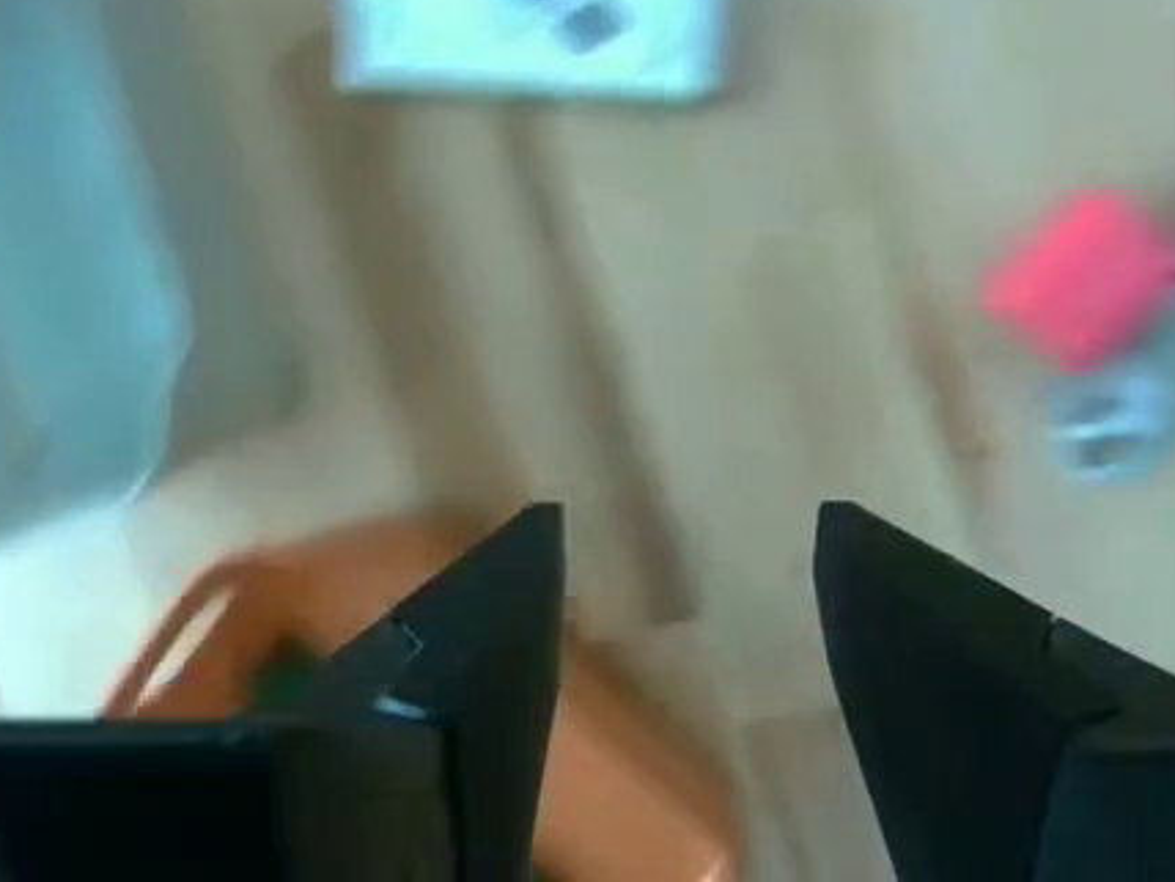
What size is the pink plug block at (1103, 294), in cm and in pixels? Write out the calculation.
Physical span ≈ 3.7 cm
Opposite edges: (1036, 230), (1141, 331)
Span in pixels = √((1141 − 1036)² + (331 − 230)²) = 146 px
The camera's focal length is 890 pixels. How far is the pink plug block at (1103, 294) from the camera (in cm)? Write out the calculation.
Depth = focal length × physical span / span in pixels = 890 × 3.7 / 146 = 22.6 cm
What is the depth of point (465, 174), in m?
0.30
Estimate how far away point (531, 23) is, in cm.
27.2
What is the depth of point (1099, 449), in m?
0.27
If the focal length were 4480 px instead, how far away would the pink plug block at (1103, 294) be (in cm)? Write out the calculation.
Depth = focal length × physical span / span in pixels = 4480 × 3.7 / 146 = 113.5 cm
